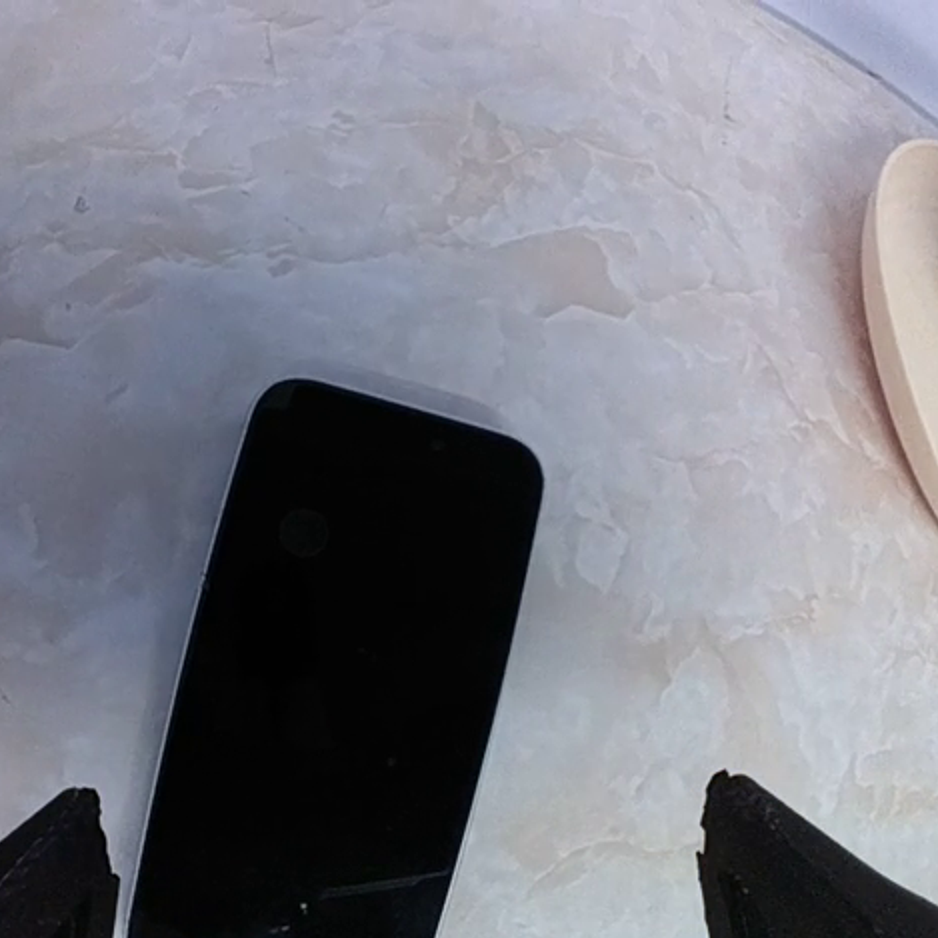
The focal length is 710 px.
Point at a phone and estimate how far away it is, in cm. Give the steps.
Pixel: (339, 691)
Edge pixels: (185, 660), (486, 735)
Size in pixels = sqrt((486 - 185)^2 + (735 - 660)^2) = 310 px
Physical size: about 6.8 cm
Depth = focal length * physical size / size in pixels = 710 * 6.8 / 310 = 15.6 cm
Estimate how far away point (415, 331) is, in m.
0.178
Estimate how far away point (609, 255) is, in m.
0.195
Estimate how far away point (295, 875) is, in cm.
13.8
